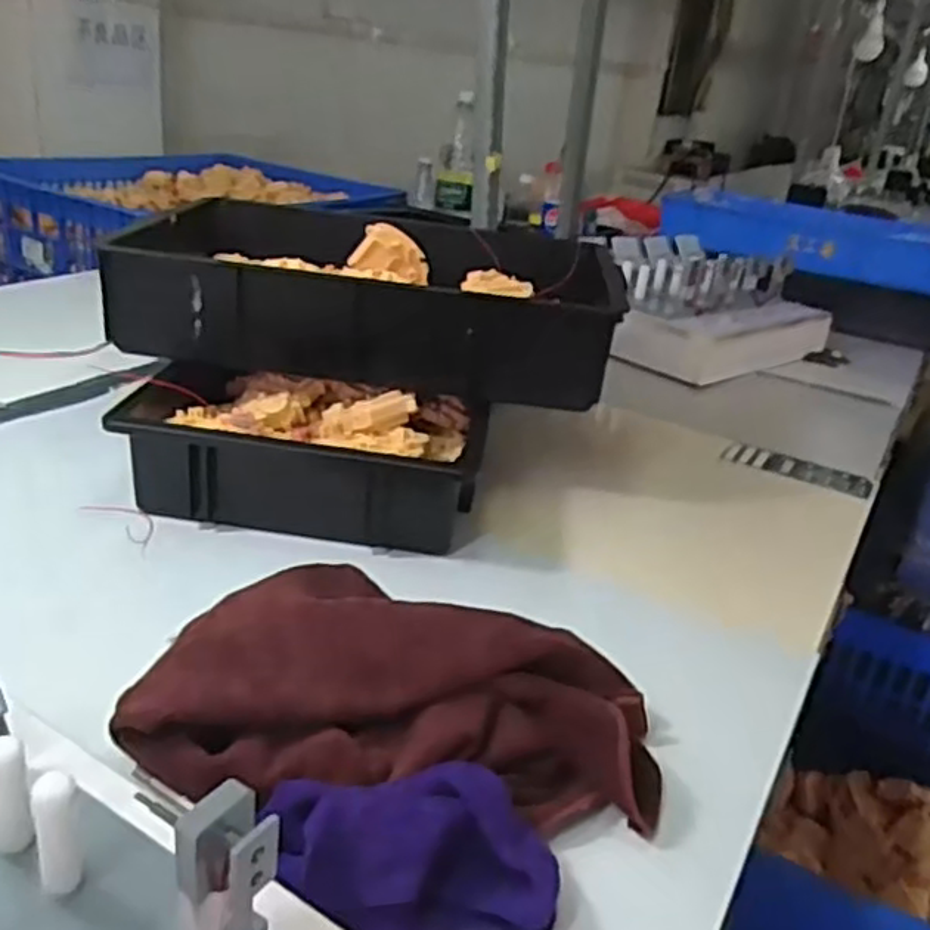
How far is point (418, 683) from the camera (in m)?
0.511
